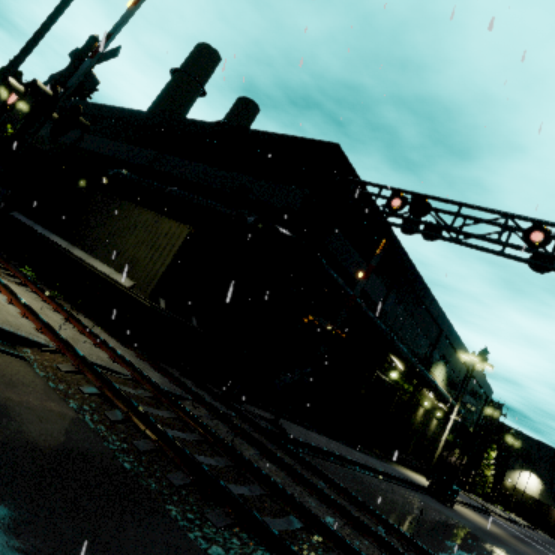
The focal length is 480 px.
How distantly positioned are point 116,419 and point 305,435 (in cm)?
1353

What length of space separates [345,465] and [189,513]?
50.0ft

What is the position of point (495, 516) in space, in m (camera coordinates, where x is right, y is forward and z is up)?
(22.62, 55.16, -24.25)

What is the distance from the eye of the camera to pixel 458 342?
40.8 meters

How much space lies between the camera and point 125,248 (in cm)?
1660

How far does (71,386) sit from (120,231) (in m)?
9.98

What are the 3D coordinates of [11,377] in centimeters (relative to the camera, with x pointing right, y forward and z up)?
(-391, 717, -140)

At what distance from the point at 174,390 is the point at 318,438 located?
11.4 m

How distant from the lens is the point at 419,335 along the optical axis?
3489cm

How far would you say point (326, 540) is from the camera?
25.8ft

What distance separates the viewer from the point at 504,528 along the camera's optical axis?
43.4 metres

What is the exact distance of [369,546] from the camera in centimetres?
963

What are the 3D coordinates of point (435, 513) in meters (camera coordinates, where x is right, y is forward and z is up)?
(6.96, 23.34, -10.20)

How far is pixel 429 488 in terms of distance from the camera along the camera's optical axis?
3101cm

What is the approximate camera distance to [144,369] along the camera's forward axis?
501 inches

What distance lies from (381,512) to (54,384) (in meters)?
11.0

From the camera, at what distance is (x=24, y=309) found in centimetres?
1042

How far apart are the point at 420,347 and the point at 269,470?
27123 millimetres
